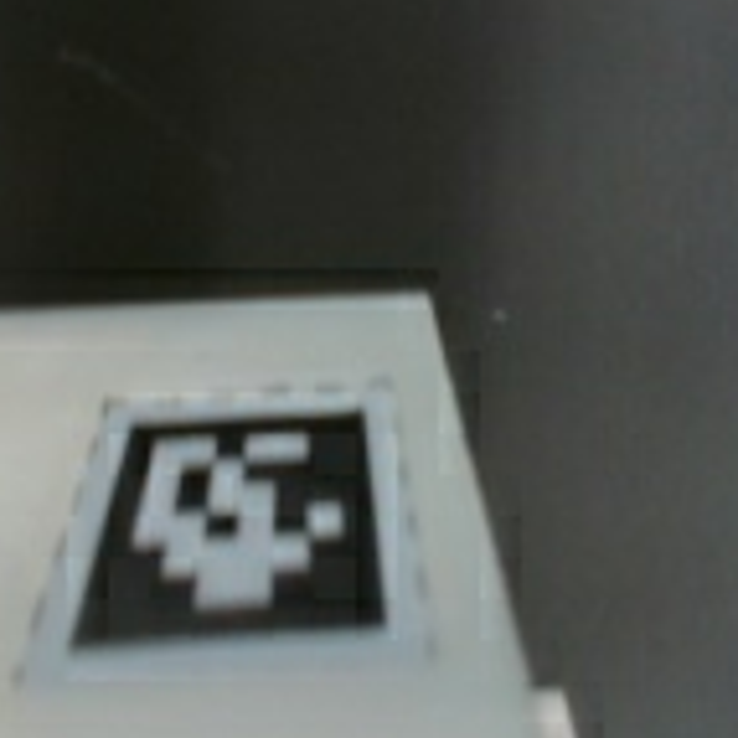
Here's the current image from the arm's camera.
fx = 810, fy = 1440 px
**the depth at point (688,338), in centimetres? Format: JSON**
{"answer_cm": 14.0}

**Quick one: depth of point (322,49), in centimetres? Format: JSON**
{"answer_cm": 12.4}

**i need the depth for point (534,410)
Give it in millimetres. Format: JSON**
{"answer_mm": 139}

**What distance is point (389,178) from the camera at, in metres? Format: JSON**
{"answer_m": 0.129}

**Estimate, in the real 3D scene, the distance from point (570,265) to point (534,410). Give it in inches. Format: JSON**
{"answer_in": 0.6}

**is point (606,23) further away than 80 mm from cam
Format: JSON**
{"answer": true}

